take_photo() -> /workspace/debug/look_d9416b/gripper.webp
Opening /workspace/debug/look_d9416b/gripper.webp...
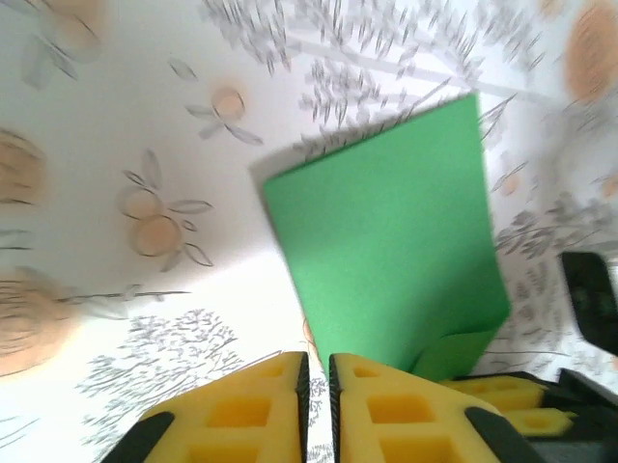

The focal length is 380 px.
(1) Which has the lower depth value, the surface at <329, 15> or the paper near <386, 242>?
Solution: the surface at <329, 15>
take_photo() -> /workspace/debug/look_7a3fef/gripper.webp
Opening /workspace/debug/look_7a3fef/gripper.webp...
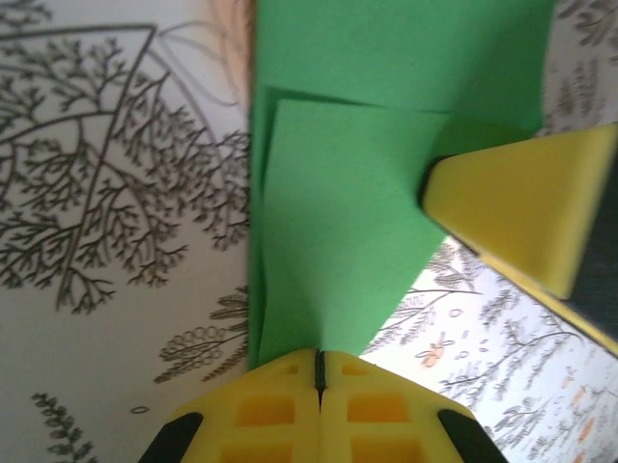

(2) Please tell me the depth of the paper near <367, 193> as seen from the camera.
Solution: 91 mm
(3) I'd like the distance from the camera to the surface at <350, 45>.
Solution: 76 mm
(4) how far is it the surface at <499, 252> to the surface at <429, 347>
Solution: 59 mm
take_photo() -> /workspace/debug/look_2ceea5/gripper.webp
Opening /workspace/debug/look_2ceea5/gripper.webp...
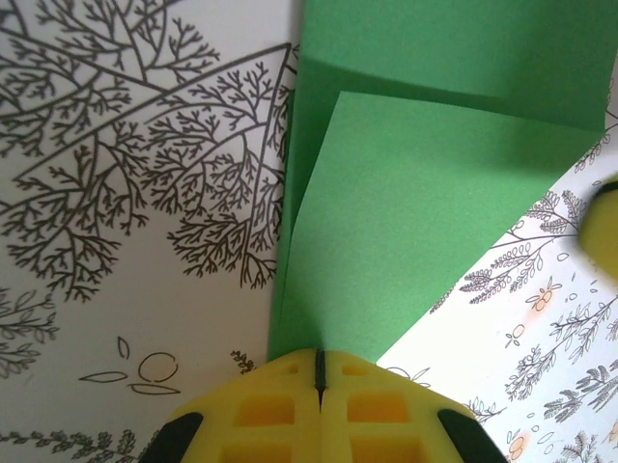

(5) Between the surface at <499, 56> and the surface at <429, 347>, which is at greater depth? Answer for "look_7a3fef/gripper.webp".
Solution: the surface at <429, 347>
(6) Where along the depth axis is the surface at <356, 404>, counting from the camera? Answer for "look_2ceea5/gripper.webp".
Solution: 71 mm
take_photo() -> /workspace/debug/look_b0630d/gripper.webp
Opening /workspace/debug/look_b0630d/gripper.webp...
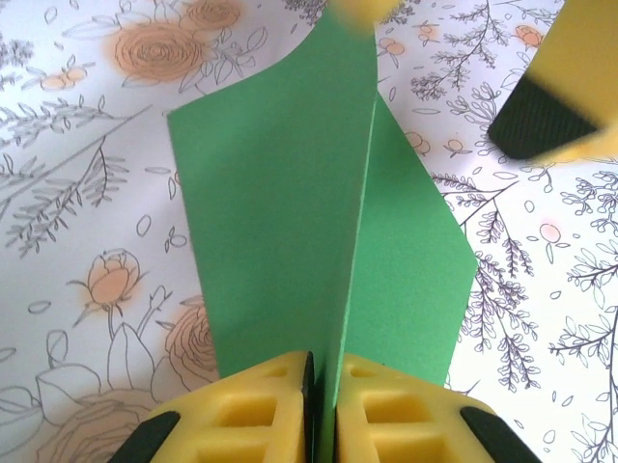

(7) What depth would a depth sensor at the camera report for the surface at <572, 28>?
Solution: 97 mm
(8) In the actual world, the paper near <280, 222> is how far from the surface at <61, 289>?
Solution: 74 mm
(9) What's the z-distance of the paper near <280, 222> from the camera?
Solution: 136 mm
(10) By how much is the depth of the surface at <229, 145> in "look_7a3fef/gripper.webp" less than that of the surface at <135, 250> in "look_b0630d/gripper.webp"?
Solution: 58 mm
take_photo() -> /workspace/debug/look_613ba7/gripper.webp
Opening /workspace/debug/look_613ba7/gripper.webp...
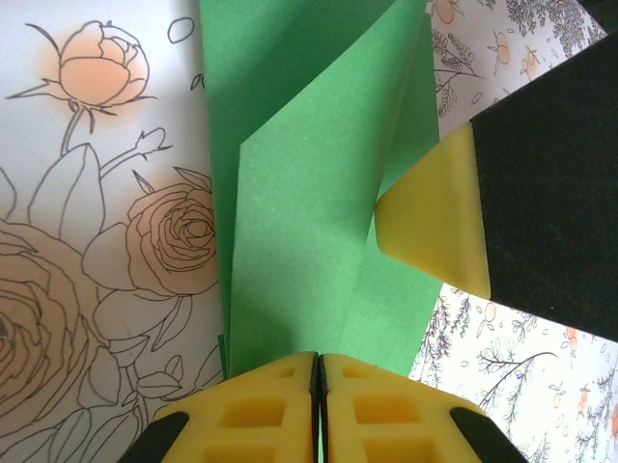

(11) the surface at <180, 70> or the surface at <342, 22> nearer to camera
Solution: the surface at <180, 70>
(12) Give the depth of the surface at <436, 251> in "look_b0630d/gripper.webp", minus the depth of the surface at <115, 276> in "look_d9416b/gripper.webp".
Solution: 37 mm
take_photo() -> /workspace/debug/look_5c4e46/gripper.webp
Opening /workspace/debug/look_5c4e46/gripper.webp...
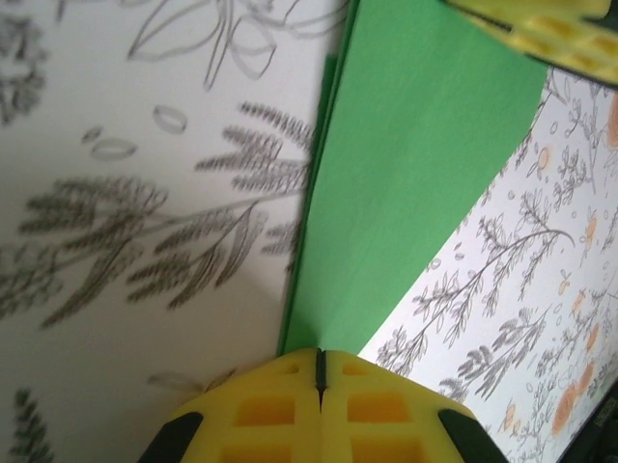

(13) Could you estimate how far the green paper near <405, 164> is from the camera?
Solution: 100 mm
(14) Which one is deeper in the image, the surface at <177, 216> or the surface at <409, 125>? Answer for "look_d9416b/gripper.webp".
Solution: the surface at <409, 125>
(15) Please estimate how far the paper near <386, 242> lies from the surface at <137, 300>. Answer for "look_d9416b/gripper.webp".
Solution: 89 mm
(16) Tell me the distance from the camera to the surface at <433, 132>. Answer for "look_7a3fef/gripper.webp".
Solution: 98 mm
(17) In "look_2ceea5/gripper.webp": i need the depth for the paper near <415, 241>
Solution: 95 mm
